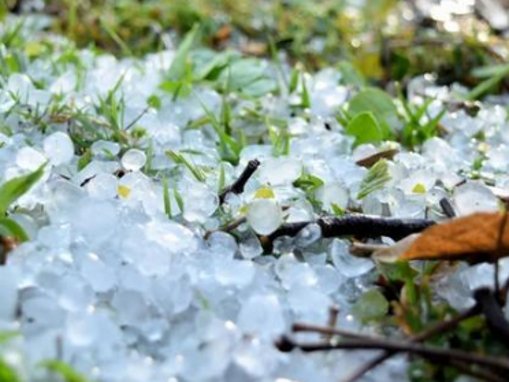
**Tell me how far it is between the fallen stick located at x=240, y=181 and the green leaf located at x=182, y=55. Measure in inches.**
5.6 in

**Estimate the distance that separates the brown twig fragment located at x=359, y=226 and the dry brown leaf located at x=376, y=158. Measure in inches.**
2.5 in

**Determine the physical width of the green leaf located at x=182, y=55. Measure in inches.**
0.2 in

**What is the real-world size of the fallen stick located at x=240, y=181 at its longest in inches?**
0.7 in

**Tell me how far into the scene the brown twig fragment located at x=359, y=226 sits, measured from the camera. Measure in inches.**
13.1 in

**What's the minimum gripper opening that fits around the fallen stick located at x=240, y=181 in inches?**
0.1 in

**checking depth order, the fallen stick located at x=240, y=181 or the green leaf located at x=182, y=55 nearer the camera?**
the fallen stick

